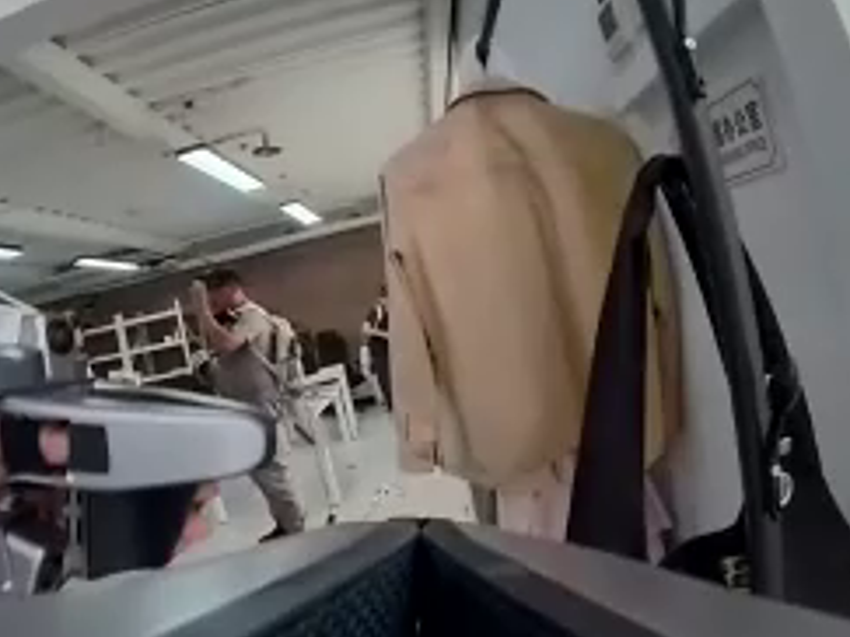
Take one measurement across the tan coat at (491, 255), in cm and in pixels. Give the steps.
Actual span: about 72.1 cm
Edge pixels: (444, 465), (528, 93)
Span in the image = sqrt((528 - 444)^2 + (465 - 93)^2) = 381 px
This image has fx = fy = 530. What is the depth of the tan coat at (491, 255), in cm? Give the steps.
Depth = focal length * actual span / span in the image = 530 * 72.1 / 381 = 100.3 cm
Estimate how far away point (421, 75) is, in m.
3.773
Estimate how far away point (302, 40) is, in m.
2.895
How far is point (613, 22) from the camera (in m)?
0.793
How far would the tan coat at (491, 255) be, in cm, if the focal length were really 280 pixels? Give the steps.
Depth = focal length * actual span / span in the image = 280 * 72.1 / 381 = 53.0 cm
